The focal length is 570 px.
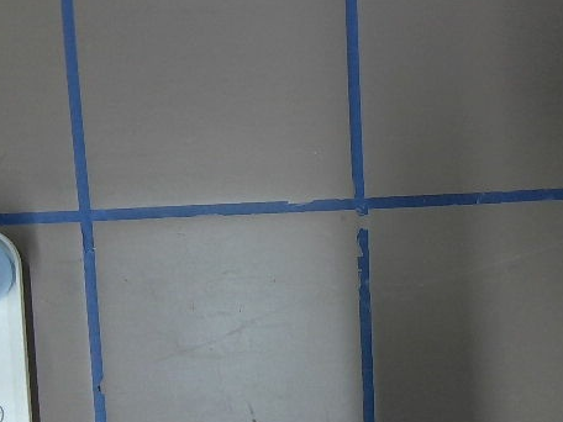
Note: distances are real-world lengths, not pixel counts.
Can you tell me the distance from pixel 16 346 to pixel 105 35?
28.2 centimetres

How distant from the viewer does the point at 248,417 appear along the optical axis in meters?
0.512

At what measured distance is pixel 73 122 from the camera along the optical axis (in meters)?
0.512

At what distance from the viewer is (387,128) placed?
49.0 cm

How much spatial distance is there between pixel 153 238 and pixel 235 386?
0.150 metres

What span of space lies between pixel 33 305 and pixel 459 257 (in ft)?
1.242

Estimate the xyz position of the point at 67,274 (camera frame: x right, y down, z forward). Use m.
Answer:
(-0.188, 0.056, 0.519)

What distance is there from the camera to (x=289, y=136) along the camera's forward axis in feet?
1.633

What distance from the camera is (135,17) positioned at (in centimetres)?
50.3

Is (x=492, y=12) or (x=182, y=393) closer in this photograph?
(x=492, y=12)

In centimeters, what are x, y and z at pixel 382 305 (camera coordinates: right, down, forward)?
(8.9, 8.3, 49.8)

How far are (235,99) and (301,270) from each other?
0.521ft

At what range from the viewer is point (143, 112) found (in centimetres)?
50.7

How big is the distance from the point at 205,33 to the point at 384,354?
31.8 cm

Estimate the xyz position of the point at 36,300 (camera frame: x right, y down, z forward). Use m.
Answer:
(-0.216, 0.080, 0.523)

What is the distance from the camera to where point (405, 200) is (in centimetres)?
49.2

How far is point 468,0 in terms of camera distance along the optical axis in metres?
0.480

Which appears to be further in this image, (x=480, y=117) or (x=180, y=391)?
(x=180, y=391)

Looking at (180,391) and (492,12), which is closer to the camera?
(492,12)

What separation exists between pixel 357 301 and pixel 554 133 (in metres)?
0.224

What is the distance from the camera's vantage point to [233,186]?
0.504 metres
